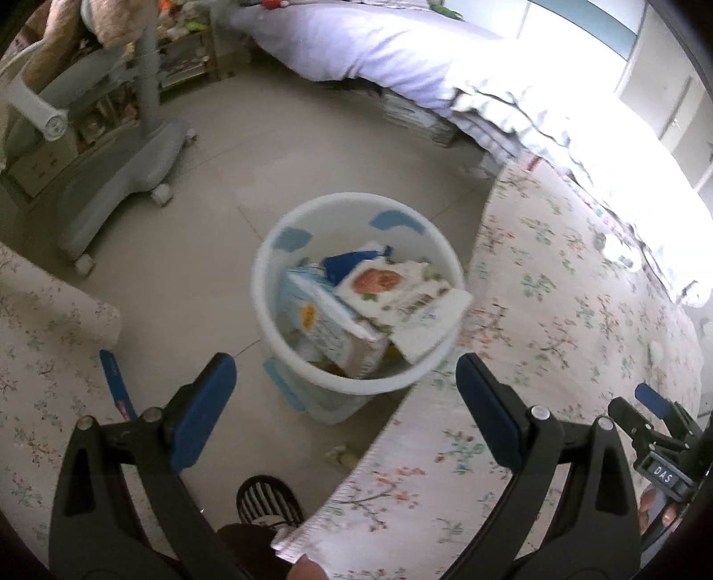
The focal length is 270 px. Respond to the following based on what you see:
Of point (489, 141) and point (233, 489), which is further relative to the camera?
point (489, 141)

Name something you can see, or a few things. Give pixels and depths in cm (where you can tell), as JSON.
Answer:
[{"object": "blue strip", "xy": [116, 384]}, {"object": "white trash bin", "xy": [272, 250], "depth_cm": 22.9}, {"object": "pecan snack bag", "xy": [401, 295], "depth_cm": 22.9}, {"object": "light blue box", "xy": [321, 321], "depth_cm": 24.0}]

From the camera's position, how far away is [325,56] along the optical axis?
2.180 feet

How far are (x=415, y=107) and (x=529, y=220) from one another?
0.685m

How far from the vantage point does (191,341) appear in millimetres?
478

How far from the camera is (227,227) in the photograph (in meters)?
0.605

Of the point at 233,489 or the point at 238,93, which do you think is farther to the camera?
the point at 238,93

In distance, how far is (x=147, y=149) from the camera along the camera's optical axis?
1.906 ft

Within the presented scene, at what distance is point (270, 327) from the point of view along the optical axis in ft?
0.654

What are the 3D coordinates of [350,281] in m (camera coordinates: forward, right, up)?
(0.240, 0.004, -0.001)

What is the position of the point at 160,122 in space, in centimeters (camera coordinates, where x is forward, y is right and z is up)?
(61.2, -58.5, 49.9)

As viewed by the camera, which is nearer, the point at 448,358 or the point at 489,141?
the point at 448,358

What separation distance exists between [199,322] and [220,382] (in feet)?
1.582

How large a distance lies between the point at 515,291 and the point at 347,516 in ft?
0.774

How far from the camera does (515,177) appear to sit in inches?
11.29

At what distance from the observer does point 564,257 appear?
250 millimetres

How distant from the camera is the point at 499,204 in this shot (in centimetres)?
28.2

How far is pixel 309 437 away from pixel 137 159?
0.835 meters
